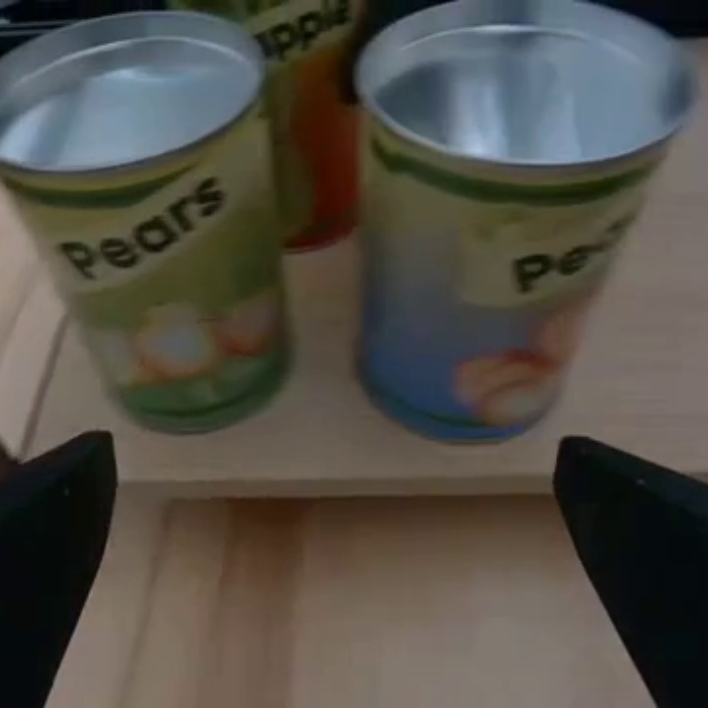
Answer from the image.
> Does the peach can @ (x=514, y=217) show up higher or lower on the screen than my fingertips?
higher
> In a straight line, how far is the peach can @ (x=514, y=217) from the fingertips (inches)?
about 2.3 inches
